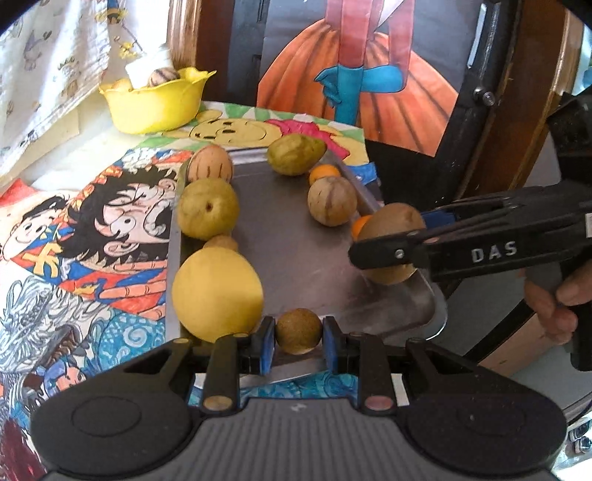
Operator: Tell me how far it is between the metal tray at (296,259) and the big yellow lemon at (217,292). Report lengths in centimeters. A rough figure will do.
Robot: About 10 centimeters.
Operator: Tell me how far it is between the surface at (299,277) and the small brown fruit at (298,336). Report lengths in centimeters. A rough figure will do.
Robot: About 7 centimeters.
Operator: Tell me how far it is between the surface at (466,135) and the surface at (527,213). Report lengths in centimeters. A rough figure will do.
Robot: About 85 centimeters.
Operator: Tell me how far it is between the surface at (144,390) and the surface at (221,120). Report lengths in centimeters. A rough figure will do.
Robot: About 52 centimeters.
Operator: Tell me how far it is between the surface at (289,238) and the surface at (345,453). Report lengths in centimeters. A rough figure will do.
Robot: About 21 centimeters.
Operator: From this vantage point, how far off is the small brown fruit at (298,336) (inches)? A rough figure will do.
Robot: About 6 inches.
